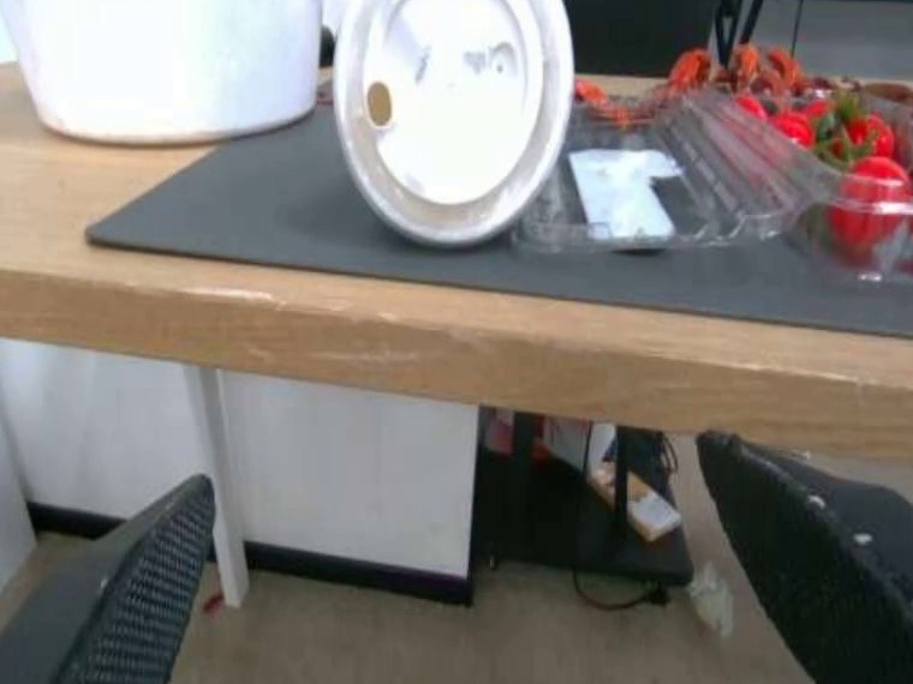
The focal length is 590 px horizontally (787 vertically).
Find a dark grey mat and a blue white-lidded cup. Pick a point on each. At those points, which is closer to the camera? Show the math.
Dark grey mat: at (261, 213), depth ≈ 27.1 cm
Blue white-lidded cup: at (452, 106), depth ≈ 21.3 cm
Comparison: 21.3 < 27.1
Closer: blue white-lidded cup
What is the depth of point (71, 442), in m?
1.090
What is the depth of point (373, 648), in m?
1.031
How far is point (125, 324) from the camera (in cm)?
22.1
